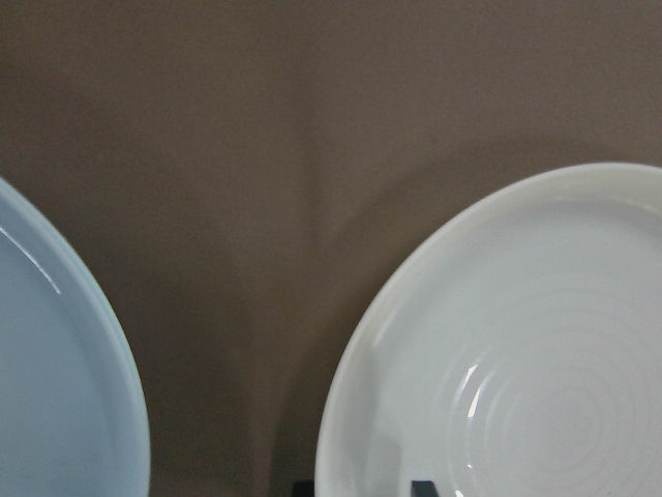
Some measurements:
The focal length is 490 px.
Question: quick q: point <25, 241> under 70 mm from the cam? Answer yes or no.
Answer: No

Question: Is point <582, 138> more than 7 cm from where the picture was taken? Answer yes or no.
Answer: Yes

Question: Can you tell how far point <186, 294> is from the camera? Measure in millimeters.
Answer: 144 mm

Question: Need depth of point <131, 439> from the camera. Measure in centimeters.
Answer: 13.7 cm

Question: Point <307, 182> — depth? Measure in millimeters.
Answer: 148 mm

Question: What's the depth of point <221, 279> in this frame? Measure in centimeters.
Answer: 14.6 cm

